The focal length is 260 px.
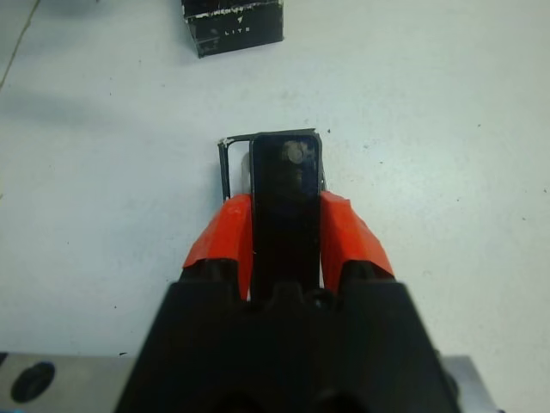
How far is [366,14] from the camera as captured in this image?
0.538 feet

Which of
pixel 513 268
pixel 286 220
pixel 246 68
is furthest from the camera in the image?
pixel 246 68

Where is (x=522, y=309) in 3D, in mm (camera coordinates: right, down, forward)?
(126, 45, 132)

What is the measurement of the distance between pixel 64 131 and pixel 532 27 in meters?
0.31

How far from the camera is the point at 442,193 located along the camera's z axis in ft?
0.47

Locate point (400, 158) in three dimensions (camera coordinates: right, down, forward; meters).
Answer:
(0.068, -0.037, 0.147)

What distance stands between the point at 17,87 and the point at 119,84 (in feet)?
0.23

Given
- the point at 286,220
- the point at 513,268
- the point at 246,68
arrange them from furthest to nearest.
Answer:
the point at 246,68, the point at 513,268, the point at 286,220

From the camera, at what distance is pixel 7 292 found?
0.14m

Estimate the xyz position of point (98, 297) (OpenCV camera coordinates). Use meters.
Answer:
(-0.098, 0.040, 0.136)

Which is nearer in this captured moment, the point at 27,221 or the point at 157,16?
the point at 27,221

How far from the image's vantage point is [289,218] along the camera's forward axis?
115 millimetres

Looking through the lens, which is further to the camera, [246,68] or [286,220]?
[246,68]

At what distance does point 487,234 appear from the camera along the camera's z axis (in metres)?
0.14

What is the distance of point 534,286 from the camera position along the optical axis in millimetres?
134

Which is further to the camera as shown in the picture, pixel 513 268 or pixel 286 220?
pixel 513 268

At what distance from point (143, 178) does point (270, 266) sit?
0.09 metres

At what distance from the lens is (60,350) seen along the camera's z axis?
13.1 centimetres

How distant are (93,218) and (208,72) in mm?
109

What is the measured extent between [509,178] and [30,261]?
27.2 centimetres

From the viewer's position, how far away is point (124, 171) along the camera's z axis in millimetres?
147

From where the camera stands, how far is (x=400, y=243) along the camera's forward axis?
0.14 m

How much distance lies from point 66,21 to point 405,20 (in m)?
0.23
